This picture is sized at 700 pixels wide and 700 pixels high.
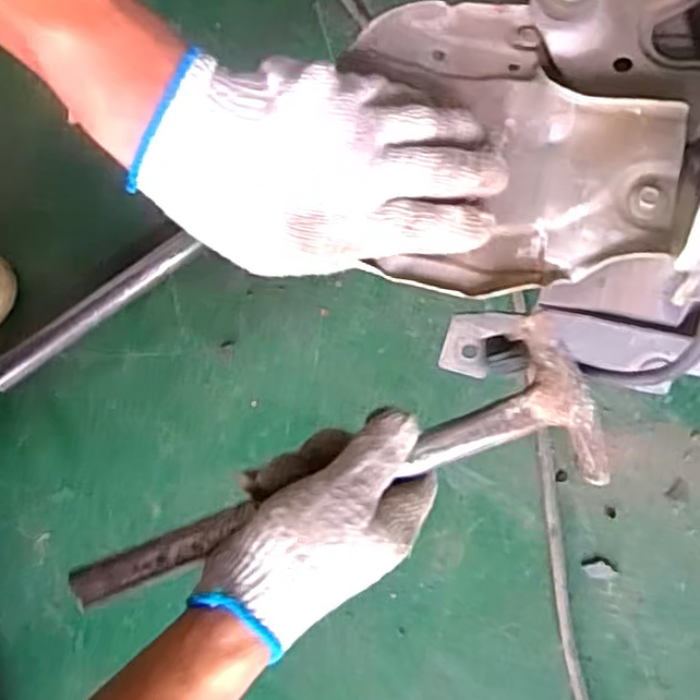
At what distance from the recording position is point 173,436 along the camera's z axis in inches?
24.39

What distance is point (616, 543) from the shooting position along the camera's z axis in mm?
582

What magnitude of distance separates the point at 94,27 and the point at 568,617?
1.655 feet

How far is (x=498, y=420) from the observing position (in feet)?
1.335

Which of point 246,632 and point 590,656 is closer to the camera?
point 246,632

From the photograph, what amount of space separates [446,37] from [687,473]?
393 mm

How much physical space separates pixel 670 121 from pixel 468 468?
315mm

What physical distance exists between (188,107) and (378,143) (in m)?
0.086

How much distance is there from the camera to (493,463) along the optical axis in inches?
23.75

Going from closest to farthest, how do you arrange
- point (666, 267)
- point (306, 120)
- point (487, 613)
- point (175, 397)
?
point (306, 120) < point (666, 267) < point (487, 613) < point (175, 397)

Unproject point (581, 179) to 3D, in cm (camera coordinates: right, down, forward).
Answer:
(11.8, -8.7, 37.6)

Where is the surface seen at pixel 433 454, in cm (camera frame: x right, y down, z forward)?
(4.6, 5.7, 40.6)

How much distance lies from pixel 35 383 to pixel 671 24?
21.64 inches

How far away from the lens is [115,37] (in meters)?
0.307

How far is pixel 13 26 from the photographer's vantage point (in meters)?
0.300

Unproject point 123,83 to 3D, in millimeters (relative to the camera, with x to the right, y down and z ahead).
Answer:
(-95, -112, 310)

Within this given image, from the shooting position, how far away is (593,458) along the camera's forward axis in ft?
1.320

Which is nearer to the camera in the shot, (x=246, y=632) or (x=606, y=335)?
(x=246, y=632)

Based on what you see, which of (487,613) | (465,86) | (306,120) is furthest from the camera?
(487,613)

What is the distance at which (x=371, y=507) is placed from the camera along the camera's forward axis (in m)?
0.368

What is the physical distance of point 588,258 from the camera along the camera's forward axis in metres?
0.367

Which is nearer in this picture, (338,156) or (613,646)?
(338,156)

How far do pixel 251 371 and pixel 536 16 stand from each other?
0.356 metres
